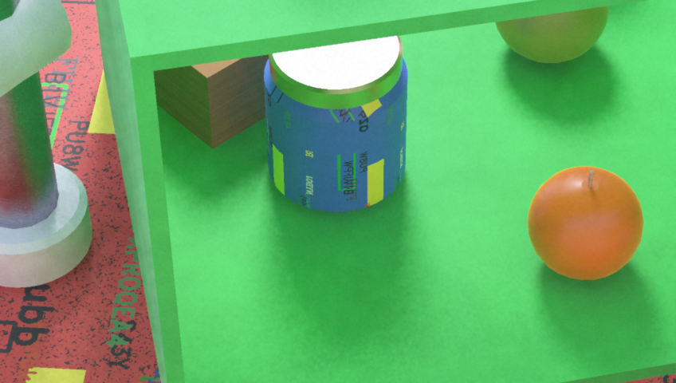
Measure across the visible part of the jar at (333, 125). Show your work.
True span ~ 8.0 cm
Opposite edges: (266, 128), (406, 122)
Span in pixels = sqrt((406 - 266)**2 + (128 - 122)**2) = 140 px
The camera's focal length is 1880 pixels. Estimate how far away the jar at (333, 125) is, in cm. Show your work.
Depth = focal length * true span / span in pixels = 1880 * 8.0 / 140 = 107.4 cm
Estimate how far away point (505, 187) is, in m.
1.102
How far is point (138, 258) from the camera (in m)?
1.075
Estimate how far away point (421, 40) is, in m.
1.197
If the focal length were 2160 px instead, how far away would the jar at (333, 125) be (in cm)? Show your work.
Depth = focal length * true span / span in pixels = 2160 * 8.0 / 140 = 123.4 cm
